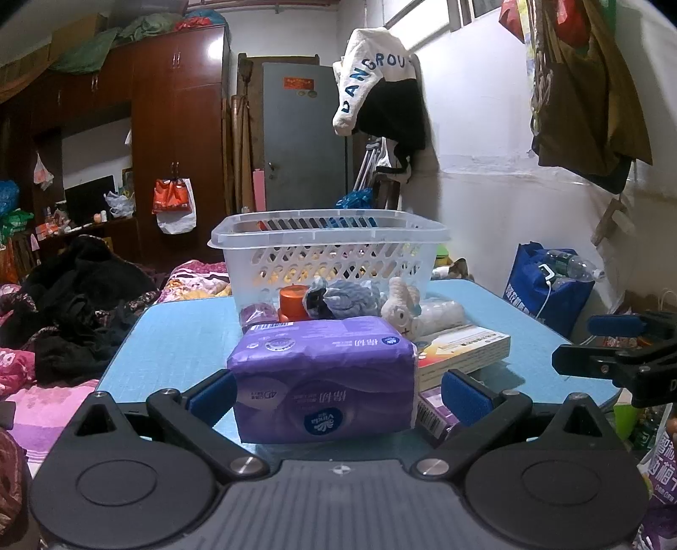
> Locate the plush rabbit and estimate the distance from the camera (cm).
<402, 305>, 30.3 centimeters
> Could you work out the distance between the spot at <510, 233> and the spot at <156, 338>?
106.0 centimeters.
> Any white plastic basket in view?
Yep.
> Work out how far the spot at <236, 250> is from the camera's viewpoint.
32.3 centimeters.
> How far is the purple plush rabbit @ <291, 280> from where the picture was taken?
Not in this picture.
